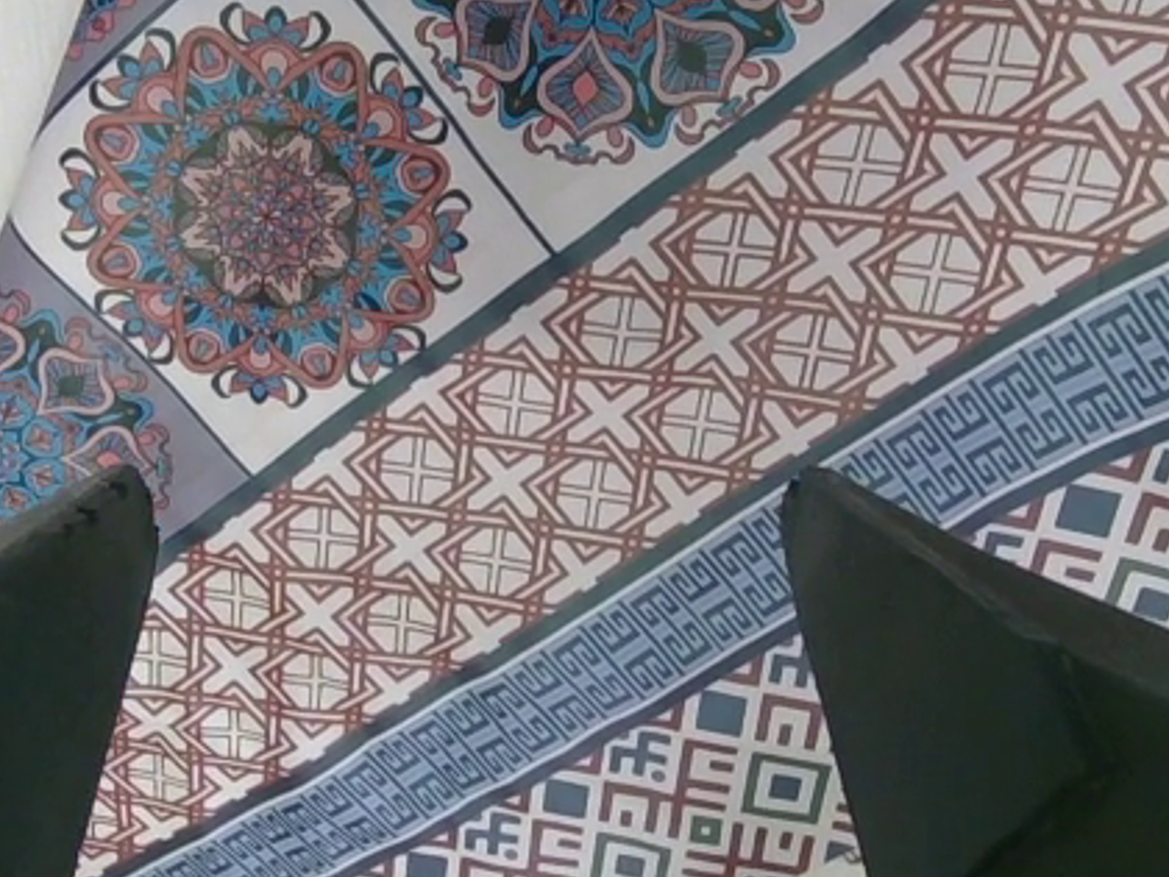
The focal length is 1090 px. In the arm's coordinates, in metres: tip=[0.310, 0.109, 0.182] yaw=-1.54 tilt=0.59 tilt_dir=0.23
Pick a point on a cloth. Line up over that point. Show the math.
Cloth: pixel (616, 104)
Going straight down, the gripper lands at: (549, 259)
Offset right in the image ~ 0.017 m
Offset up in the image ~ 0.041 m
Image right, in the arm's axes = (cos(yaw), sin(yaw)) = (cos(-1.54), sin(-1.54)) = (0.031, -1.000)
Image up, in the arm's axes = (-sin(yaw), cos(yaw)) = (1.000, 0.031)
Move = offset right * image right + offset up * image up = 0.017 * (0.031, -1.000) + 0.041 * (1.000, 0.031) = (0.042, -0.016) m
Goal = tip + move = (0.310, 0.109) + (0.042, -0.016) = (0.352, 0.093) m
Distance to move = sqrt(0.042**2 + (-0.016)**2) = 0.045 m
Lined up before moving (within 0.02 m)? 0.045 >= 0.02, so no
